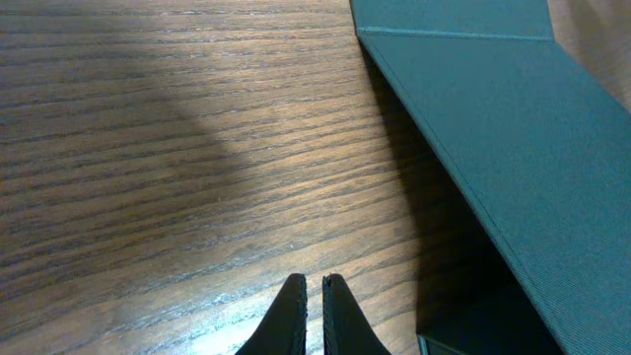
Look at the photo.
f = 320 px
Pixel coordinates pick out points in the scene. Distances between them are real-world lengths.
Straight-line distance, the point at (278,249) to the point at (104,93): 3.7 inches.
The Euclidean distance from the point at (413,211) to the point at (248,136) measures 4.0 inches.
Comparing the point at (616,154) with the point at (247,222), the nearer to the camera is the point at (247,222).
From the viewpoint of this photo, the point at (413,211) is 7.2 inches away.
